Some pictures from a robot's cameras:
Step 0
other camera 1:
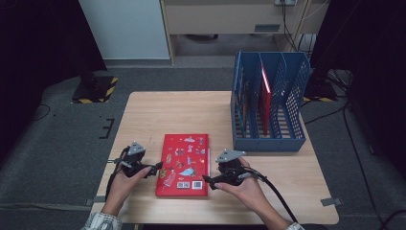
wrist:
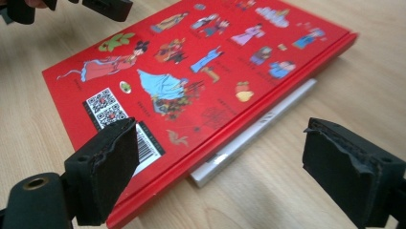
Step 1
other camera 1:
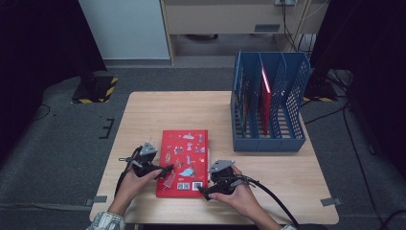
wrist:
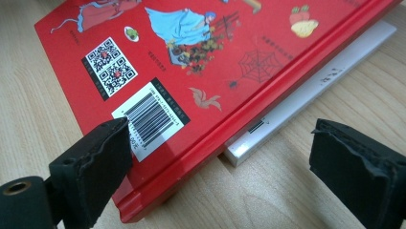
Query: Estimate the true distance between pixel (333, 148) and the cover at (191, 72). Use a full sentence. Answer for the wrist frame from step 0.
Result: Pixel (333, 148) and the cover at (191, 72) are 5.1 inches apart.
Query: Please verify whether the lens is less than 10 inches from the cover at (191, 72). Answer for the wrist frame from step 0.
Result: yep
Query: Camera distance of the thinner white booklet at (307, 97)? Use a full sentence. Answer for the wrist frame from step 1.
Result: The photo places the thinner white booklet at (307, 97) at a depth of 4.4 inches.
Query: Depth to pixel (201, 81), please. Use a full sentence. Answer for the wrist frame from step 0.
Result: The distance from the camera to pixel (201, 81) comes out to 6.8 inches.
